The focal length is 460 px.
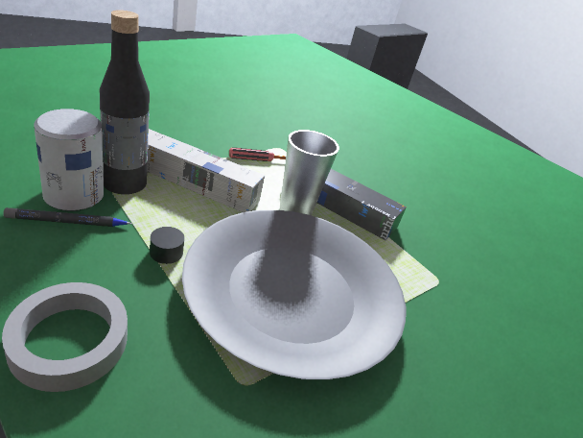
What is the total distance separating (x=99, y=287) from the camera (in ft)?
1.495

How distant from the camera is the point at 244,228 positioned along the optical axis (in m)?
0.589

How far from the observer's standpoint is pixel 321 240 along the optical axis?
23.97 inches

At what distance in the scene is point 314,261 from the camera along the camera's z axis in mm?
585

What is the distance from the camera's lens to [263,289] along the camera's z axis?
52.8cm

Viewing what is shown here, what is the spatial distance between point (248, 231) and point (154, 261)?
12.4 centimetres

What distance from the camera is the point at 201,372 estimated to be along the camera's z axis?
43.5 centimetres

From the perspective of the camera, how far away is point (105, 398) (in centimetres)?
39.5

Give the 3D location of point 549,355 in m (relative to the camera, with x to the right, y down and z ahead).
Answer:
(0.299, 0.158, 0.551)

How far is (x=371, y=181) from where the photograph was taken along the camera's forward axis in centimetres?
78.9

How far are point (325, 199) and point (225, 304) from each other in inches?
10.15

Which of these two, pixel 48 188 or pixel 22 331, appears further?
pixel 48 188

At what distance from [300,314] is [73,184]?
31.3cm

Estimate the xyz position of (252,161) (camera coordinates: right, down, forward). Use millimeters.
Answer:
(-65, -95, 756)

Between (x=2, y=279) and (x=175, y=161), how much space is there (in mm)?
263

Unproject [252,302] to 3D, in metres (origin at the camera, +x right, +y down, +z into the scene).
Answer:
(-0.043, 0.092, 0.510)

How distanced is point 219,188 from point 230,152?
12.5 cm

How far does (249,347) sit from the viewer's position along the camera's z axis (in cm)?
44.9

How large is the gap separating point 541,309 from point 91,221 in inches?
22.96
